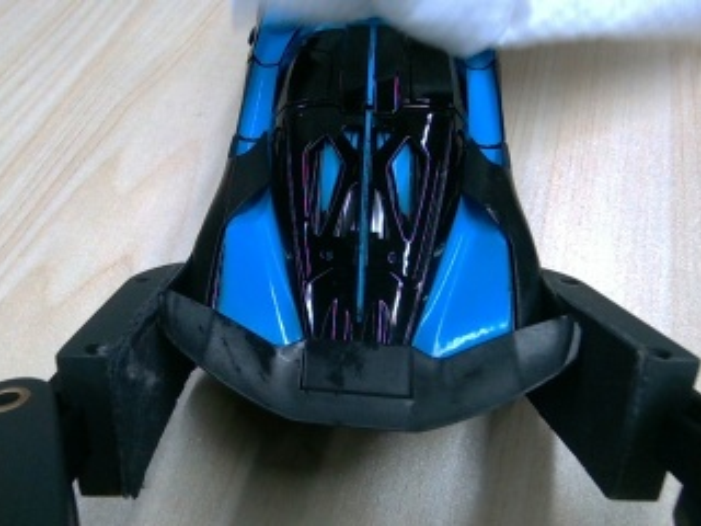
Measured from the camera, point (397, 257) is 3 inches away.
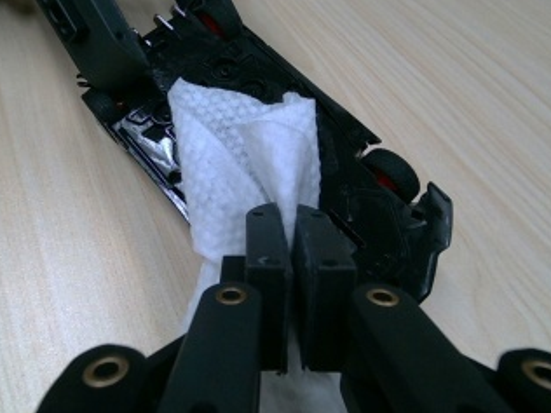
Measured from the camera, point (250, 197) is 4 inches away.
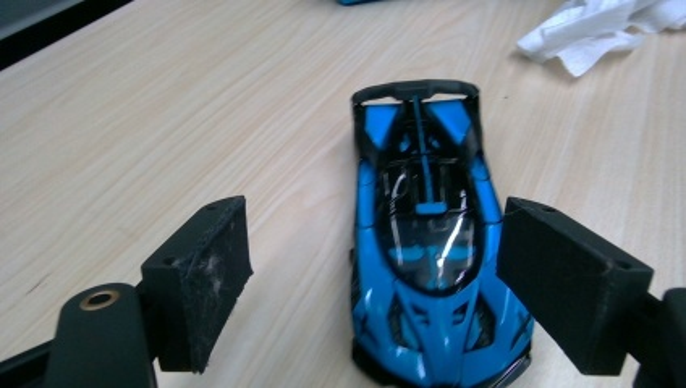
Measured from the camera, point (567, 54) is 9 inches away.
